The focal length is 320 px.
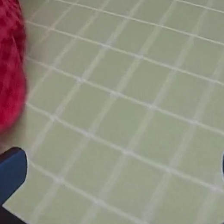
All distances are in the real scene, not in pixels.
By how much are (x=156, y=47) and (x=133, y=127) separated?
0.085 meters

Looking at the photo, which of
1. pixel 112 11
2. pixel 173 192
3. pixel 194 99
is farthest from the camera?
pixel 112 11

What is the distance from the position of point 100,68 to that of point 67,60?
1.44 inches

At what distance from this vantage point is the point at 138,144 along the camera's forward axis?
9.83 inches

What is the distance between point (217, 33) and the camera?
292 millimetres

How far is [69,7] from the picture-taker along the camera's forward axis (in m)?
0.351

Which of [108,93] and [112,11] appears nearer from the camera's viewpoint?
[108,93]

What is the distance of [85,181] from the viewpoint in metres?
0.242

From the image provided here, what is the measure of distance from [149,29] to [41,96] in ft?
0.406

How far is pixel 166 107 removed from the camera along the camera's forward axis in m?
0.262

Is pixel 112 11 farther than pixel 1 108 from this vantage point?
Yes

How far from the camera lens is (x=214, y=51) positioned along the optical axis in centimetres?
28.1

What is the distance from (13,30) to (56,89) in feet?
0.256

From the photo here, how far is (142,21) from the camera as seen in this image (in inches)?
12.53

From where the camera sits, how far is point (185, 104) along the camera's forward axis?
26.0 cm

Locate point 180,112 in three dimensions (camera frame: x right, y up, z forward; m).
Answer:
(0.055, -0.001, 0.257)

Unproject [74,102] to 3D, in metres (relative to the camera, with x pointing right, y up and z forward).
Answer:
(-0.033, 0.008, 0.282)

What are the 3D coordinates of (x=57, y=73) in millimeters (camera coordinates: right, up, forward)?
(-52, 36, 303)

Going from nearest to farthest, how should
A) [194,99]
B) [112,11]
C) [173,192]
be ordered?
[173,192] < [194,99] < [112,11]

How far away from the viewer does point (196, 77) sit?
271 millimetres

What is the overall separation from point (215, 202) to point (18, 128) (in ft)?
0.573
